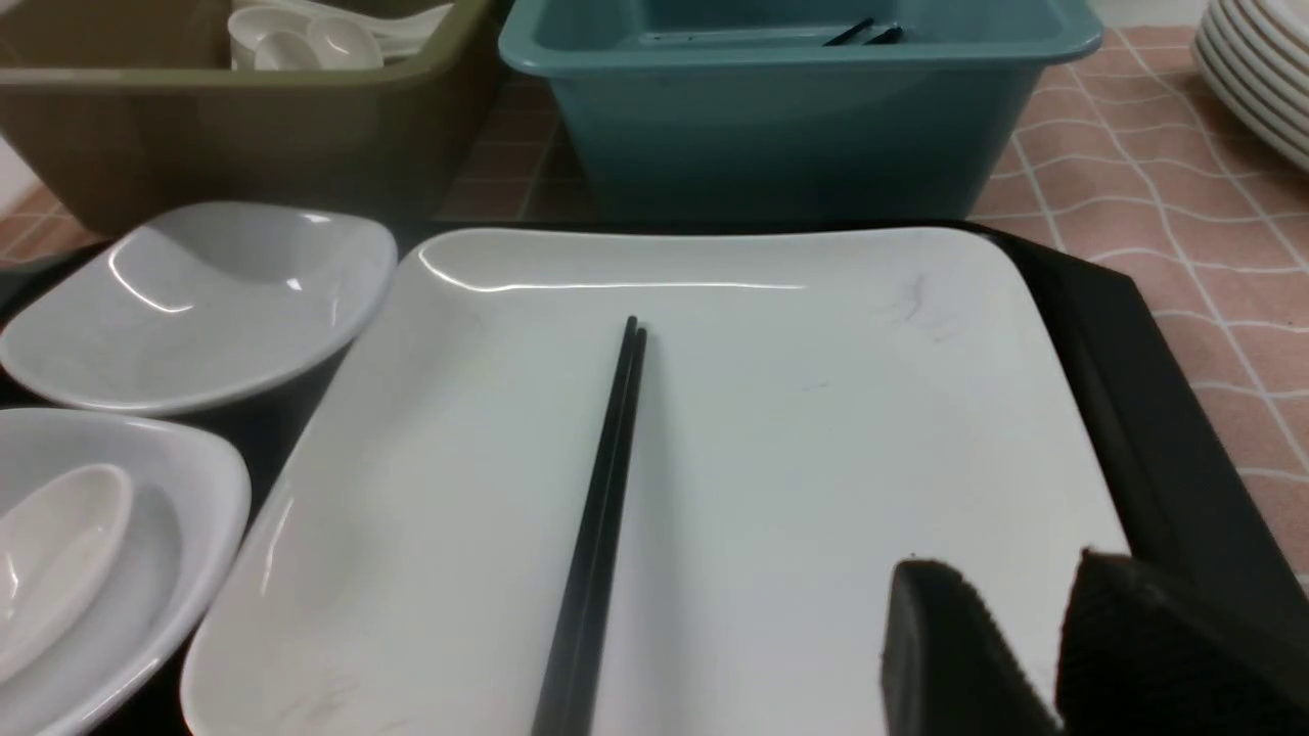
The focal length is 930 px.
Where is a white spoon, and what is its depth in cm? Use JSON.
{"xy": [283, 52], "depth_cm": 54.0}
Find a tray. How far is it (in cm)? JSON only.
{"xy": [1192, 524], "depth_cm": 27.6}
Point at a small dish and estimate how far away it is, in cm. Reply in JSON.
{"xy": [238, 287], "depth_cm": 40.8}
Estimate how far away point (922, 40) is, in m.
0.58
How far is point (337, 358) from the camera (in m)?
0.36
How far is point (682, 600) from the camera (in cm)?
27.8
